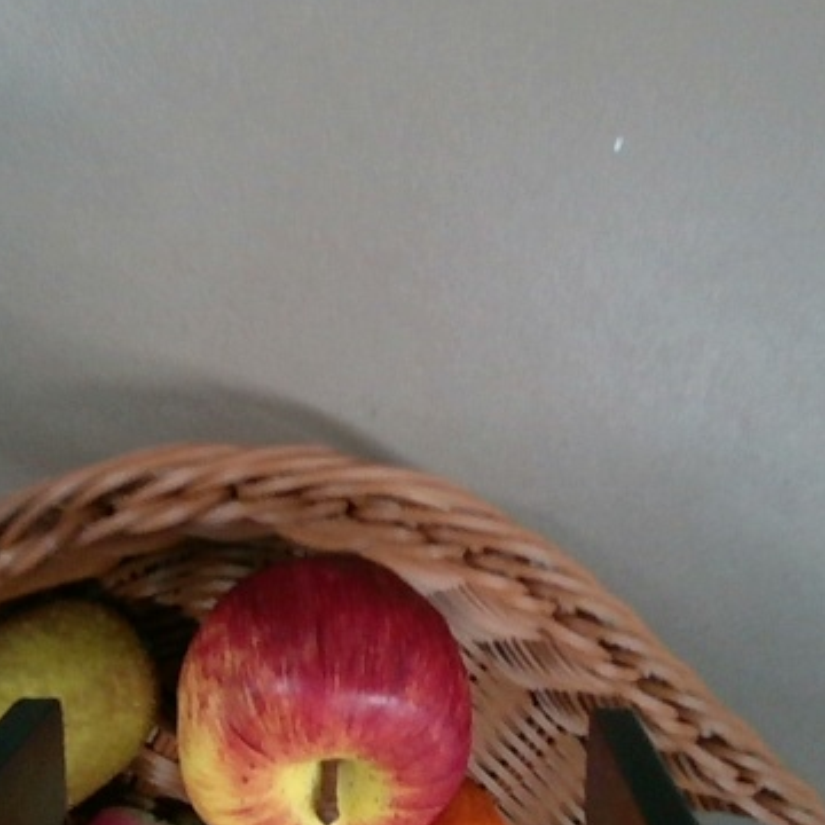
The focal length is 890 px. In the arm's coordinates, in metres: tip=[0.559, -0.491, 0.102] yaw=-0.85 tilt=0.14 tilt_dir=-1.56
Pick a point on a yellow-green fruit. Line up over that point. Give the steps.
Yellow-green fruit: pixel (72, 651)
Going straight down, the gripper lands at: (321, 695)
Offset right in the picture ≈ -0.057 m
Offset up in the picture ≈ 0.003 m
Picture right, in the arm's axes = (cos(yaw), sin(yaw)) = (cos(-0.85), sin(-0.85)) = (0.660, -0.751)
Picture up, in the arm's axes = (-sin(yaw), cos(yaw)) = (0.751, 0.660)
Move = offset right × picture right + offset up × picture up = -0.057 × (0.660, -0.751) + 0.003 × (0.751, 0.660) = (-0.035, 0.045) m
New position = tip + move = (0.559, -0.491) + (-0.035, 0.045) = (0.524, -0.446) m
Distance to move = √((-0.035)² + 0.045²) = 0.057 m
Lined up to begin with (within 0.02 m)? 0.057 ≥ 0.02, so no
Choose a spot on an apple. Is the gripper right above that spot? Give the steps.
Apple: pixel (321, 686)
Going straight down, the gripper lands at: (321, 695)
Offset right in the picture ≈ 0.000 m
Offset up in the picture ≈ 0.001 m
Picture right, in the arm's axes = (cos(yaw), sin(yaw)) = (cos(-0.85), sin(-0.85)) = (0.660, -0.751)
Picture up, in the arm's axes = (-sin(yaw), cos(yaw)) = (0.751, 0.660)
Move = offset right × picture right + offset up × picture up = 0.000 × (0.660, -0.751) + 0.001 × (0.751, 0.660) = (0.001, 0.001) m
New position = tip + move = (0.559, -0.491) + (0.001, 0.001) = (0.560, -0.490) m
Distance to move = √(0.001² + 0.001²) = 0.001 m
Lined up (within 0.02 m)? 0.001 < 0.02, so yes
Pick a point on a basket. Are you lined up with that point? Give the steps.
Basket: pixel (163, 525)
Going straight down, the gripper lands at: (321, 695)
Offset right in the picture ≈ -0.032 m
Offset up in the picture ≈ 0.035 m
Picture right, in the arm's axes = (cos(yaw), sin(yaw)) = (cos(-0.85), sin(-0.85)) = (0.660, -0.751)
Picture up, in the arm's axes = (-sin(yaw), cos(yaw)) = (0.751, 0.660)
Move = offset right × picture right + offset up × picture up = -0.032 × (0.660, -0.751) + 0.035 × (0.751, 0.660) = (0.005, 0.047) m
New position = tip + move = (0.559, -0.491) + (0.005, 0.047) = (0.564, -0.444) m
Distance to move = √(0.005² + 0.047²) = 0.047 m
Lined up (within 0.02 m)? 0.047 ≥ 0.02, so no
